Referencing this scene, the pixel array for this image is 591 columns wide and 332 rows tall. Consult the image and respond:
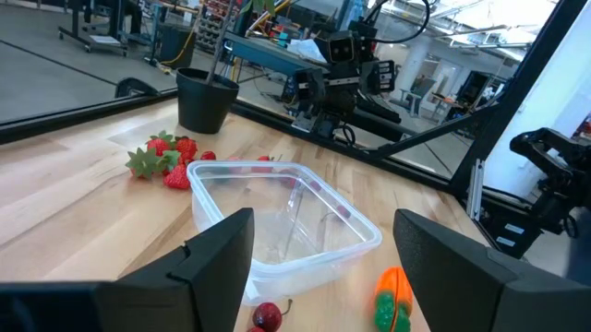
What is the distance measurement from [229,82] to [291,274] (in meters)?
0.46

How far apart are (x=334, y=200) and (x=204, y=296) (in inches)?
12.13

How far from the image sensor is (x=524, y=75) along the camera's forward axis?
62.3 centimetres

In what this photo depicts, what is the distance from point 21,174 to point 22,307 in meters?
0.37

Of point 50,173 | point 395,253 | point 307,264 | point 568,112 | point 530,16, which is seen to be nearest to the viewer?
point 307,264

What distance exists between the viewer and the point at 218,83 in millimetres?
578

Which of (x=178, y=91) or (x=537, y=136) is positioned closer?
(x=178, y=91)

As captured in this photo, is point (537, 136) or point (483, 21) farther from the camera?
point (483, 21)

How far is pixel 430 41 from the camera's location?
3.75 m

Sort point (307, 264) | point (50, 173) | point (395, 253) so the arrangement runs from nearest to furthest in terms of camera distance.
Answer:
point (307, 264), point (50, 173), point (395, 253)

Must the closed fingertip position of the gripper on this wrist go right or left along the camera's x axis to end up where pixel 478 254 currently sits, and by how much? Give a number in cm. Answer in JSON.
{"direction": "right", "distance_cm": 3.3}

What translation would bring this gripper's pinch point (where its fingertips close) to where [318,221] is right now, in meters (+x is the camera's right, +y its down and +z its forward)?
(0.016, 0.050, 0.275)

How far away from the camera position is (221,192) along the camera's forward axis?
356 millimetres

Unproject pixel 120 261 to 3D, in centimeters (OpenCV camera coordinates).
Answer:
(-15.6, 8.2, 26.0)

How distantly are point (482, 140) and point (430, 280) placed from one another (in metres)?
0.72

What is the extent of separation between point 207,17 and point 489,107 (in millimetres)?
4063

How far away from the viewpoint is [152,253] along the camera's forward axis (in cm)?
27.9

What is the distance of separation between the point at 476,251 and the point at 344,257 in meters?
0.21

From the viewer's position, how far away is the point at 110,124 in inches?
18.39

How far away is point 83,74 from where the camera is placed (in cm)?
267.2

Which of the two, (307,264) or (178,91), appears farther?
(178,91)

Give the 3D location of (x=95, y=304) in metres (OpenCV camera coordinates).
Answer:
(-0.024, 0.016, 0.034)

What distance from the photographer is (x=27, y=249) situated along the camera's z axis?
24.0 centimetres

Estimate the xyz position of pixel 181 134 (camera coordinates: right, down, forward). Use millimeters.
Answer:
(-208, -61, 532)

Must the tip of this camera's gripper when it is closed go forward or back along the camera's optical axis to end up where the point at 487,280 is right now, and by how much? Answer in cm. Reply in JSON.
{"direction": "back", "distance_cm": 4.8}

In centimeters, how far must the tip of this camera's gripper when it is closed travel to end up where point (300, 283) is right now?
19.0

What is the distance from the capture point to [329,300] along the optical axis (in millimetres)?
302
